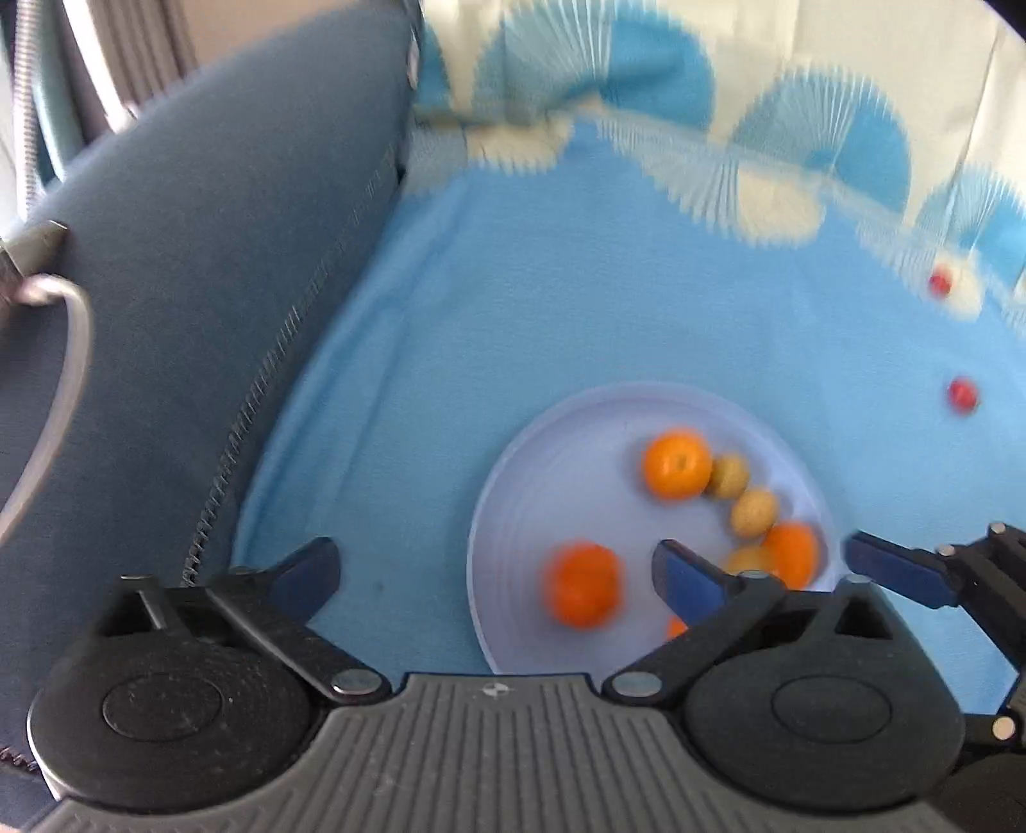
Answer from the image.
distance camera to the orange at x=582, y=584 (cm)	20
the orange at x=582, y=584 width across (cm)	4
